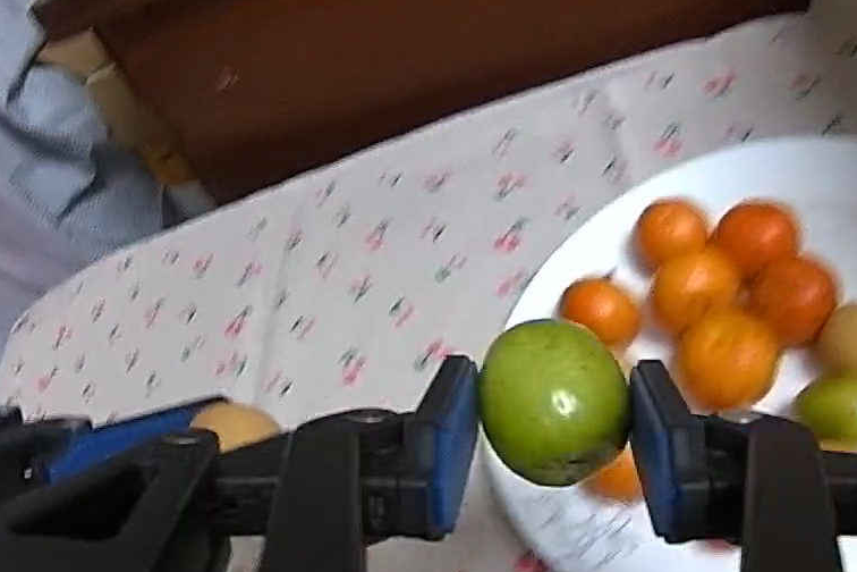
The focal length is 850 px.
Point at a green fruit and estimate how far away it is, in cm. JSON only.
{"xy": [556, 401], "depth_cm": 13.2}
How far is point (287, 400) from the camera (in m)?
0.36
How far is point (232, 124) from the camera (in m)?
0.50
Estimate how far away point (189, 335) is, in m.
0.42
